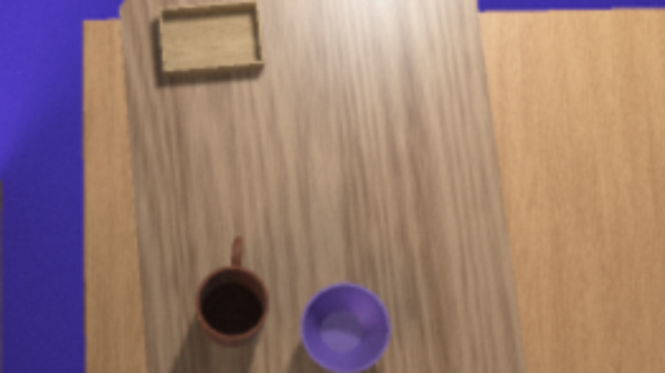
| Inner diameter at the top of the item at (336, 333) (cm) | 8.6 |
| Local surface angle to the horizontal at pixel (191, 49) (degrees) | 0 |
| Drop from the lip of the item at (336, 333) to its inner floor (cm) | 3.8 |
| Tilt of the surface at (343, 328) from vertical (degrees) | 89 |
